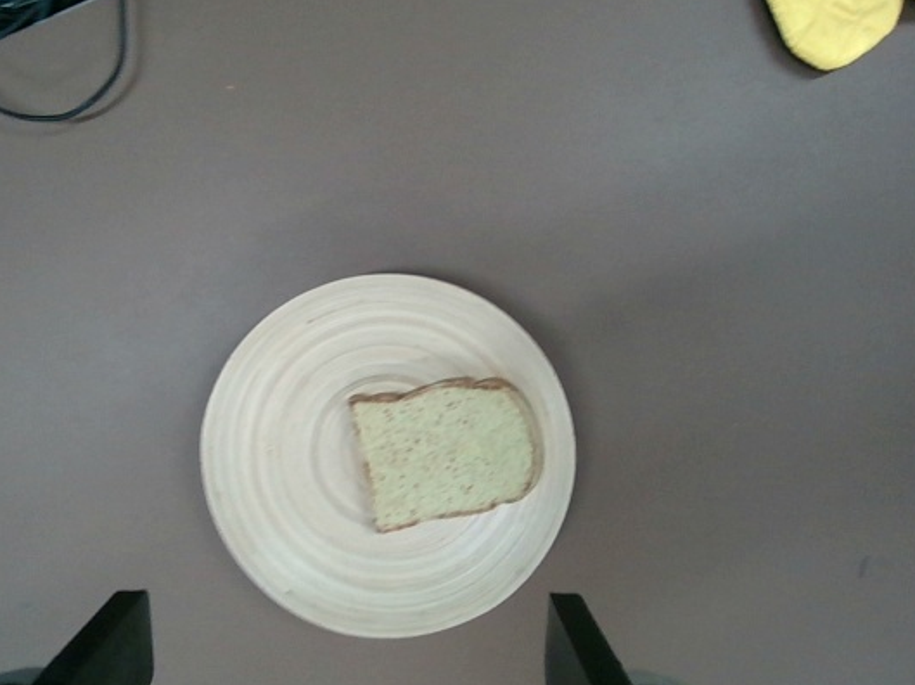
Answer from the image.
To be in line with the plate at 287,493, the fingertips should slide 3.0in left.
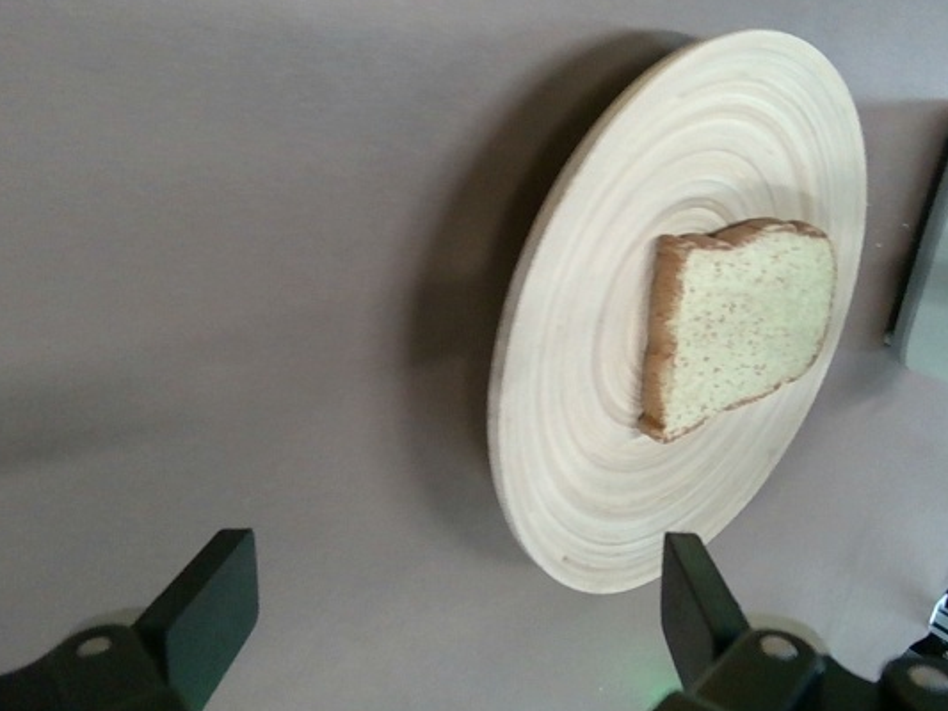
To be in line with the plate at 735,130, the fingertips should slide 4.9in right.
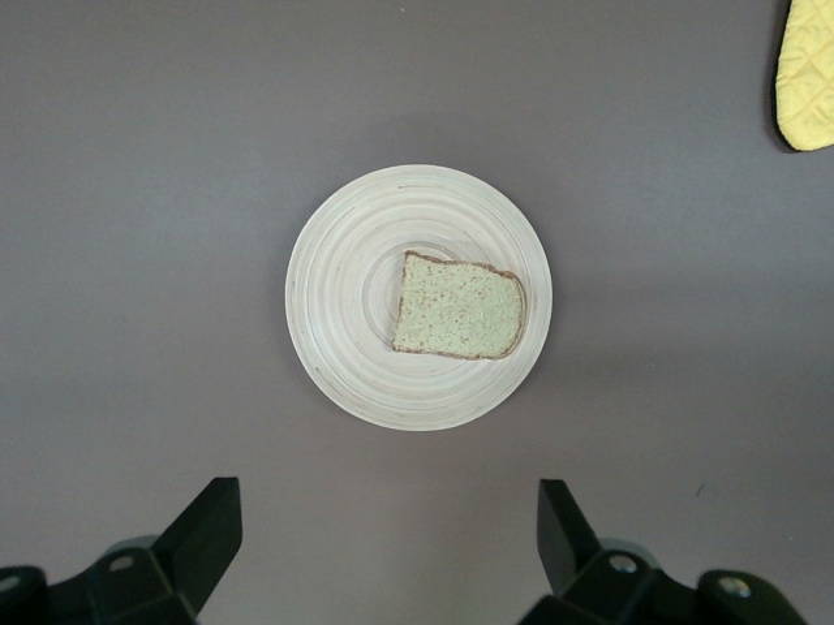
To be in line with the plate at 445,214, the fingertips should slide 1.4in right.
